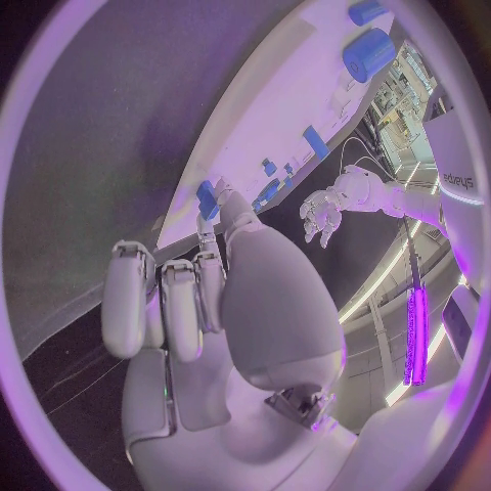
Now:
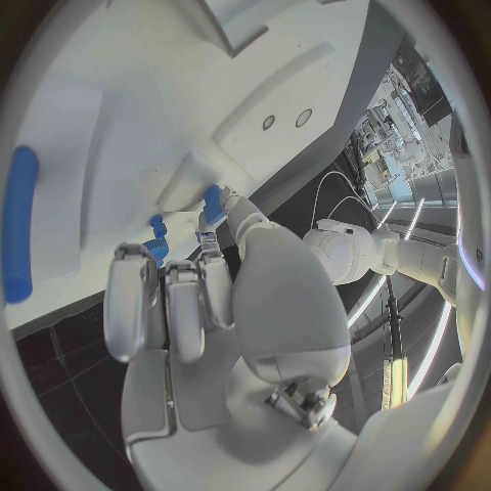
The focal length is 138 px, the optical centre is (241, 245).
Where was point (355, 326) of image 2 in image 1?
[382, 289]
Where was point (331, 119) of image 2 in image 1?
[353, 111]
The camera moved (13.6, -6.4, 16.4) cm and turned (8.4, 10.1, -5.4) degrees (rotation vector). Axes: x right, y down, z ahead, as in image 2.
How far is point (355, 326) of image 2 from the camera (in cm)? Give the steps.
In image 1: (382, 289)
Lens distortion: too large to triangulate
Depth by eye ≈ 213.6 cm
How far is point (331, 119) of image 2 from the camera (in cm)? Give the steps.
In image 1: (353, 111)
Lens distortion: too large to triangulate
Depth by eye ≈ 15.0 cm
